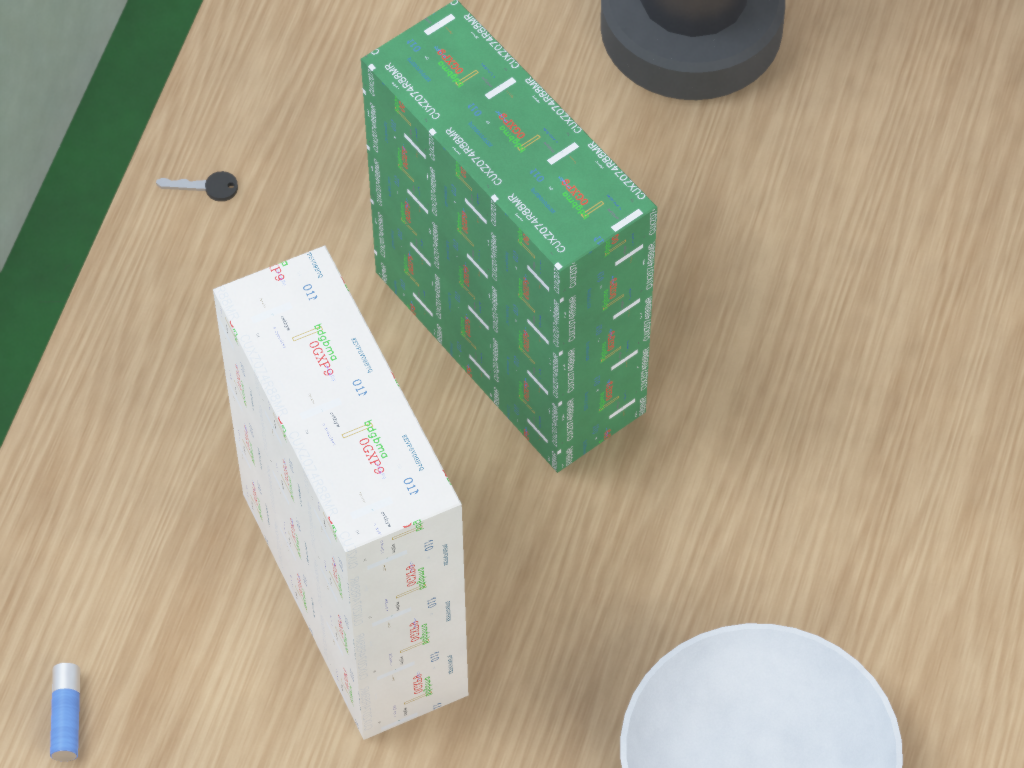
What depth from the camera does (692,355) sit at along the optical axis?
1898 mm

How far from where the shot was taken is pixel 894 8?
2.018 meters

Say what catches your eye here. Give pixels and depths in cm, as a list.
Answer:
- battery (65, 712): 177.3 cm

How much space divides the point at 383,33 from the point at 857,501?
16.00 inches

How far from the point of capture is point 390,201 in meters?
1.837

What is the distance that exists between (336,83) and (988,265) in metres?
0.389

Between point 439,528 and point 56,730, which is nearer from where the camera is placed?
point 439,528

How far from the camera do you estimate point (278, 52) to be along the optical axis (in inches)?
78.90

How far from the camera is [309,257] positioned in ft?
5.525

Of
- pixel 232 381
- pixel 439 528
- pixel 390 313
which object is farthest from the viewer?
pixel 390 313

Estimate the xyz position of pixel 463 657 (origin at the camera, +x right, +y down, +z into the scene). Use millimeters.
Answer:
(-25, 139, 1751)

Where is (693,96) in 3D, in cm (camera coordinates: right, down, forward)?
(10.4, -16.5, 197.7)

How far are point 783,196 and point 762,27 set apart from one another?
100mm

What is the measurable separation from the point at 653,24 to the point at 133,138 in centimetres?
89.3

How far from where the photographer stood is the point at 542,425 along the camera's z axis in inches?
72.27

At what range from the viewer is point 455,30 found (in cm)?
176.0

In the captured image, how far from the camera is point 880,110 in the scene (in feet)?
6.500

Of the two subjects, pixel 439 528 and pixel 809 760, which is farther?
pixel 809 760
